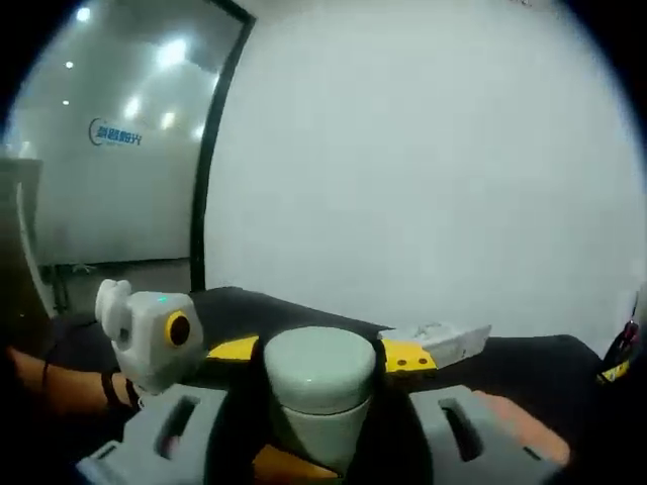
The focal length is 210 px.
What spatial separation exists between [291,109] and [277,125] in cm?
7.4

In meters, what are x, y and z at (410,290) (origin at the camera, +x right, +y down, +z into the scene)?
(0.218, 0.120, 0.480)

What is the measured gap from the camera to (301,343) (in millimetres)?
94

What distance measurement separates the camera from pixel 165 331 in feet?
0.308

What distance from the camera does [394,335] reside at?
1.000 feet

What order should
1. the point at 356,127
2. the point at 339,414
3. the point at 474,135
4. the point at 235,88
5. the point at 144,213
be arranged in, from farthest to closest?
the point at 235,88, the point at 144,213, the point at 356,127, the point at 474,135, the point at 339,414

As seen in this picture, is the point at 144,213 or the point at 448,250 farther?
the point at 144,213

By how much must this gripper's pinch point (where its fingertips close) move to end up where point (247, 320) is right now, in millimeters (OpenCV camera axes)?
(-189, 134, 334)

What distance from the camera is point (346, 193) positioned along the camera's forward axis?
547mm

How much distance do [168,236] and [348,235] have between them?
2.270 ft

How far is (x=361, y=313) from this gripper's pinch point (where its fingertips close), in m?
0.439

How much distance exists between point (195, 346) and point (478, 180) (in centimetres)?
59.2

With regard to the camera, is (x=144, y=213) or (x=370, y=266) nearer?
(x=370, y=266)

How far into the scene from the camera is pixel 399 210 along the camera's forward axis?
49.0 centimetres

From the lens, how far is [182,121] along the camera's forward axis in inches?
25.24

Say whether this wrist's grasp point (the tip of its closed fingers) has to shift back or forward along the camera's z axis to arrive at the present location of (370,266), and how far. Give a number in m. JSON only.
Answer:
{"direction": "forward", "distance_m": 0.396}

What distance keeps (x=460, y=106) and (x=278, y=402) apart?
0.675m

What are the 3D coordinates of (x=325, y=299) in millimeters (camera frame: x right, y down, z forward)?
(9, 163, 580)

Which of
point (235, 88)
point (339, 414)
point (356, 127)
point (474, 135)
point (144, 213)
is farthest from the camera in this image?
point (235, 88)

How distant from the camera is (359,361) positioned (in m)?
0.081

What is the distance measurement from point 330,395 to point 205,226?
2.948 ft

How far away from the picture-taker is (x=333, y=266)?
1.861 ft

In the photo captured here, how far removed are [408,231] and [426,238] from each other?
0.150 ft

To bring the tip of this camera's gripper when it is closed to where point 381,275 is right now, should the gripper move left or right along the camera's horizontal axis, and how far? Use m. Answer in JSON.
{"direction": "right", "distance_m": 0.138}

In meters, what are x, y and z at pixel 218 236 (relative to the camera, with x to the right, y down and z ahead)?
(-0.403, -0.017, 0.770)

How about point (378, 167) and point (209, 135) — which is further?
point (209, 135)

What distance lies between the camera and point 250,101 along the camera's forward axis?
27.44 inches
